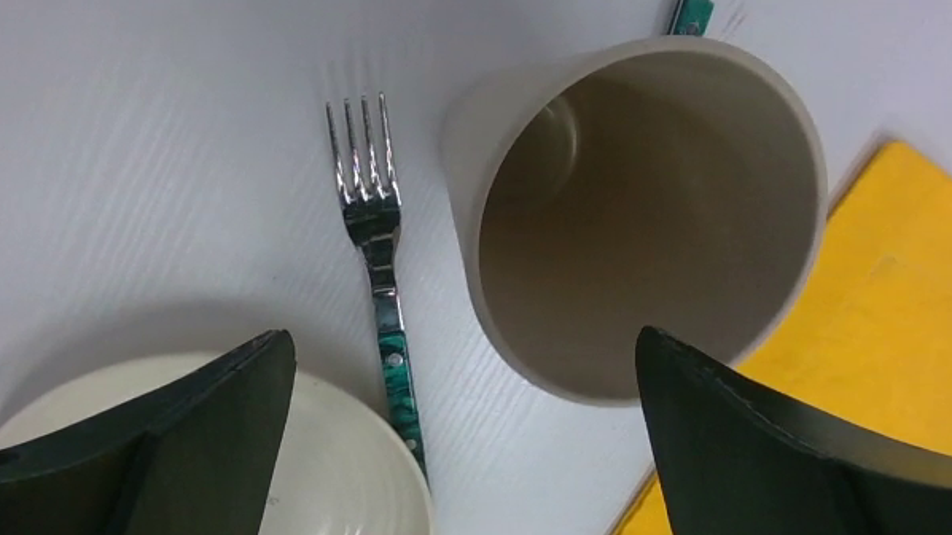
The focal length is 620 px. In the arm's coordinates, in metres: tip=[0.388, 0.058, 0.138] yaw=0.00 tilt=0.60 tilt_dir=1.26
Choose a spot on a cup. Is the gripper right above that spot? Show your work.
Cup: at (642, 217)
Where the gripper would land: (408, 228)
Error right in the image ≈ 0.072 m
Error up in the image ≈ 0.016 m
Image right, in the arm's axes = (cos(yaw), sin(yaw)) = (cos(0.00), sin(0.00)) = (1.000, 0.000)
Image up, in the arm's axes = (-sin(yaw), cos(yaw)) = (0.000, 1.000)
Move = error right * image right + error up * image up = 0.072 * (1.000, 0.000) + 0.016 * (0.000, 1.000) = (0.072, 0.016) m
Target = tip + move = (0.388, 0.058) + (0.072, 0.016) = (0.460, 0.074) m
Length of the move = sqrt(0.072^2 + 0.016^2) = 0.074 m
Lined up (within 0.02 m)? 0.074 >= 0.02, so no
